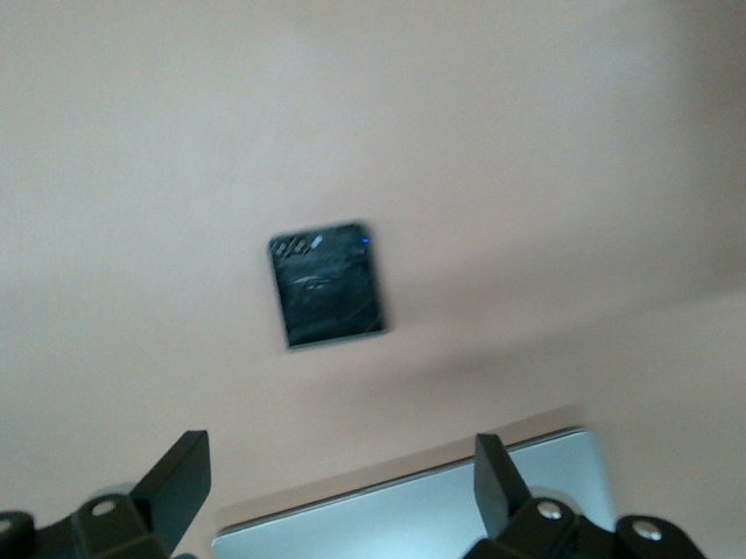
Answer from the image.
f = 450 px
Query: In the end effector frame, what up/down move lines me up with the black phone located at (324, 273) in centimetres? Roughly is fine. Answer in JSON. Count down as positive.
Result: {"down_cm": -5}
Query: From the wrist camera, does the black phone located at (324, 273) show up left or right of the gripper? Answer in JSON.
Result: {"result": "left"}
